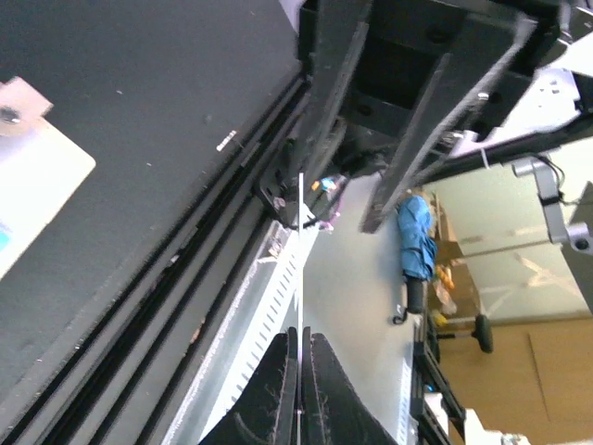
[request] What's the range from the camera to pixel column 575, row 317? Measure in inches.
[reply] 130.7
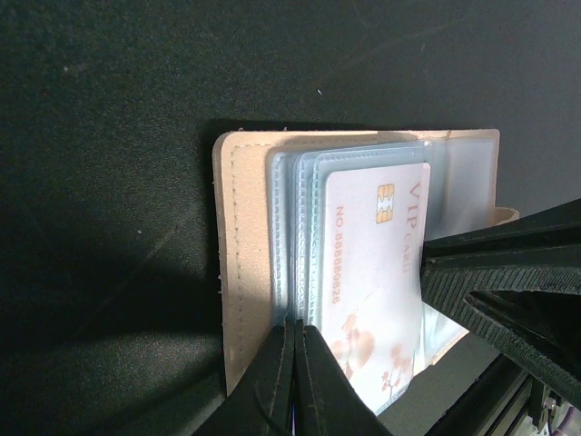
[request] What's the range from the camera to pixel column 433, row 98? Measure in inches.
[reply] 5.5
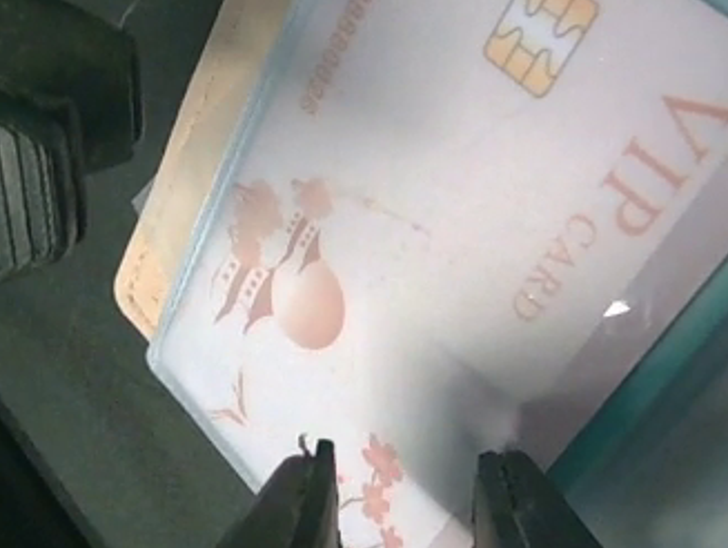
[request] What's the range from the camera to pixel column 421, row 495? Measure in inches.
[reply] 4.2
